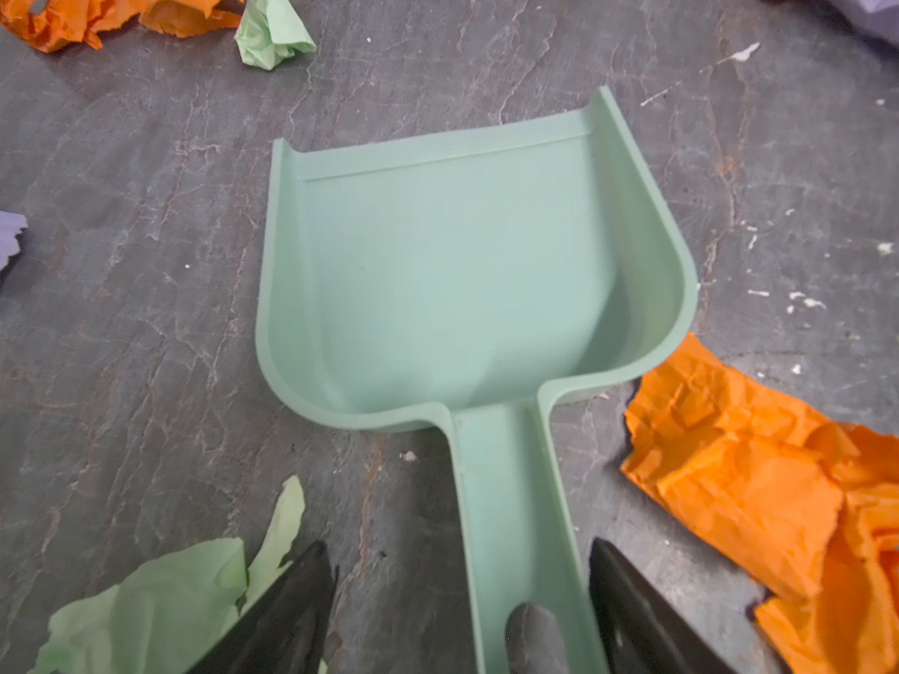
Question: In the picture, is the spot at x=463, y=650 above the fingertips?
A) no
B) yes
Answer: A

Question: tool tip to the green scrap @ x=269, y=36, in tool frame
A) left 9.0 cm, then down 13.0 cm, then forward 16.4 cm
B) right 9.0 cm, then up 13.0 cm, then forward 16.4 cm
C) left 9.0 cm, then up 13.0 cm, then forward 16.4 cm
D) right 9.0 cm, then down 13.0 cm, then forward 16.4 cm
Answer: C

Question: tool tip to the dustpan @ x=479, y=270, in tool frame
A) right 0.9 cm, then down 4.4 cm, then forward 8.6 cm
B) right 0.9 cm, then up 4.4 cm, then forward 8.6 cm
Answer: B

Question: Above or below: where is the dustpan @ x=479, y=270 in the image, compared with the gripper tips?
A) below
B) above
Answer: B

